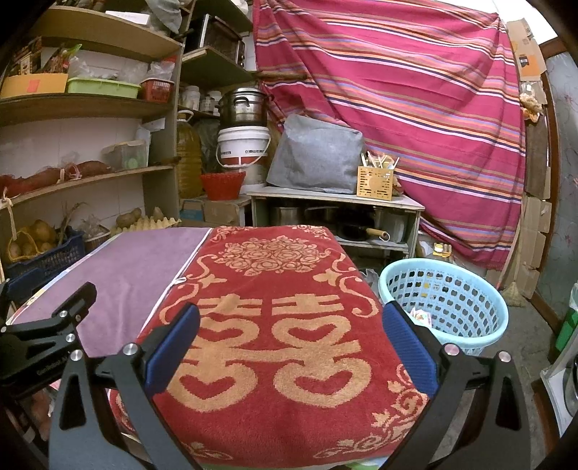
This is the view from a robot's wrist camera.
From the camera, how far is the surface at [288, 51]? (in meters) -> 1.021
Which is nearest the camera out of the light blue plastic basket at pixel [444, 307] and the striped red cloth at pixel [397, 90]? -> light blue plastic basket
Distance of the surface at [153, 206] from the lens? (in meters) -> 1.000
